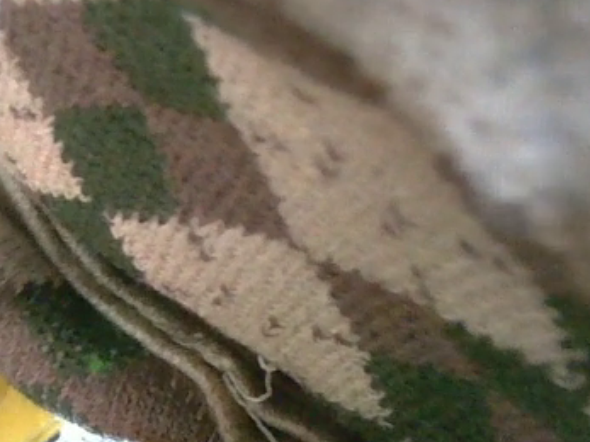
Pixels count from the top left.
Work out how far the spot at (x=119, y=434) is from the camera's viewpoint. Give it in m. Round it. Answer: 0.08
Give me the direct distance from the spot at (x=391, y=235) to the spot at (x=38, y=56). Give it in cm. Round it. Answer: 4
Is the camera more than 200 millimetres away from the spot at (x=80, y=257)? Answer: no
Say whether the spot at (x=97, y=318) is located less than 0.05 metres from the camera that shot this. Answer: no
